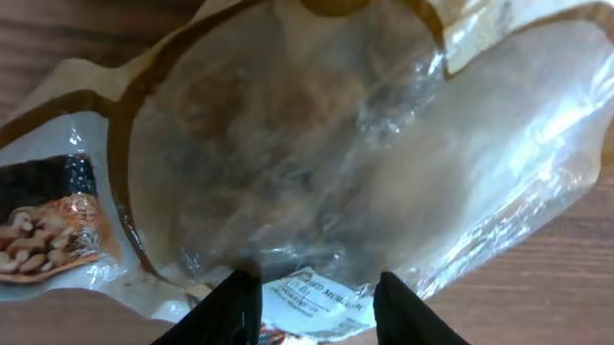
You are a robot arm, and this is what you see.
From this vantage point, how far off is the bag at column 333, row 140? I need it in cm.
9.6 cm.
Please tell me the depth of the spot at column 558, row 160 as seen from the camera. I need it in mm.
114 mm.
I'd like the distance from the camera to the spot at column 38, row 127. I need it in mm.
87 mm.
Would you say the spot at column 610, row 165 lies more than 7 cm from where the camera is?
Yes.
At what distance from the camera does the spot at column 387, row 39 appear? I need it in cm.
8.9 cm.
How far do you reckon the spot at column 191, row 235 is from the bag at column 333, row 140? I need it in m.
0.052 m.
